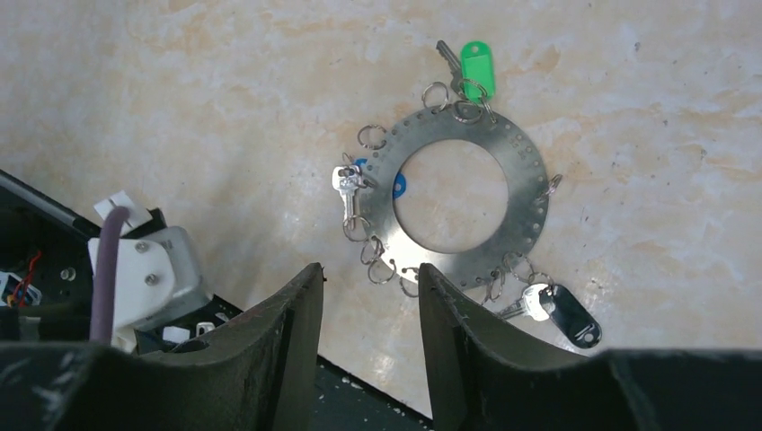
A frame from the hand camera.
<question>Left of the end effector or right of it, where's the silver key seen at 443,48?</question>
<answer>Right.</answer>
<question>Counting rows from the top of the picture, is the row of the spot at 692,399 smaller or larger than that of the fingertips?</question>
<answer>Larger.</answer>
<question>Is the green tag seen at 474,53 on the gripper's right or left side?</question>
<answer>Right.</answer>
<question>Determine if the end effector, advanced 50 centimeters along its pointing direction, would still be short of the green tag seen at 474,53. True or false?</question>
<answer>False.</answer>
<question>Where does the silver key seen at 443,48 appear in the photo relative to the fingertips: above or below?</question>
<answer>Above.</answer>
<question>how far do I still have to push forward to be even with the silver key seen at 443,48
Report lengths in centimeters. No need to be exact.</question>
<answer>21 centimeters.</answer>
